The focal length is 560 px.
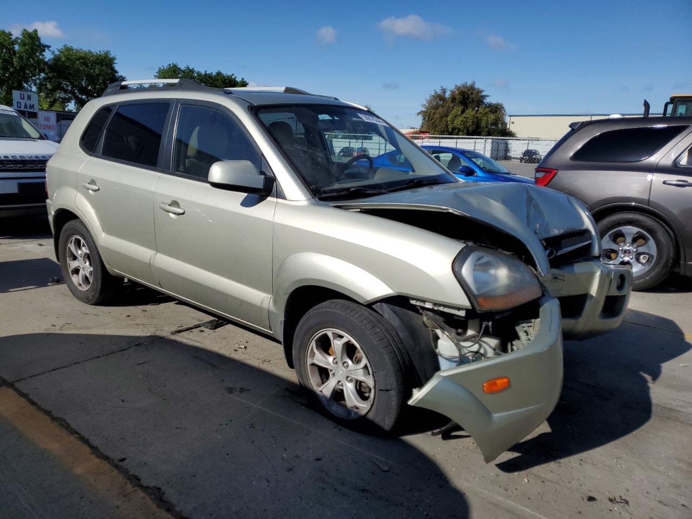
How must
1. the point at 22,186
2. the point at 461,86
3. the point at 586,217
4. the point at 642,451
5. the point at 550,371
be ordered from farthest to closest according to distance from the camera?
1. the point at 461,86
2. the point at 22,186
3. the point at 586,217
4. the point at 642,451
5. the point at 550,371

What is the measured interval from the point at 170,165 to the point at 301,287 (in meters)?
1.56

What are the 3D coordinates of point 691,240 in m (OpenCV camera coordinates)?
(3.51, -0.19, 5.64)

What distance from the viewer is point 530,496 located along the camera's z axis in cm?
255

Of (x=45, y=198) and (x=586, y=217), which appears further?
(x=45, y=198)

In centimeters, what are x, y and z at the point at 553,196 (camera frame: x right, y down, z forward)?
(131, -40, 351)

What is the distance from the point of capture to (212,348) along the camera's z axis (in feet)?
13.5

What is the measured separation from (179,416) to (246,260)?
38.2 inches

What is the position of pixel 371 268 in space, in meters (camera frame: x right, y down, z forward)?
(0.12, 0.05, 2.70)

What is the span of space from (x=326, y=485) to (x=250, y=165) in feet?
5.77

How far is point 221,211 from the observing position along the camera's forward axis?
3.46 meters

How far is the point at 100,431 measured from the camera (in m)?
2.97

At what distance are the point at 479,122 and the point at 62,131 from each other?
45.9 metres

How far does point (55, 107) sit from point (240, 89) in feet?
236

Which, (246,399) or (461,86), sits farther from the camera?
(461,86)

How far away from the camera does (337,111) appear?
4.04 m

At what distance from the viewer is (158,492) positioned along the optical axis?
249 cm

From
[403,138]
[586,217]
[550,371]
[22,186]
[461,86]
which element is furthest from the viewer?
[461,86]

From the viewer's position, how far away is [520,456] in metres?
2.87

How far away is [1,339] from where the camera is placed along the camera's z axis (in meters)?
4.21

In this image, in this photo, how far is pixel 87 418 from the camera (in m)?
3.09

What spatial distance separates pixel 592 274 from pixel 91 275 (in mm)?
4042
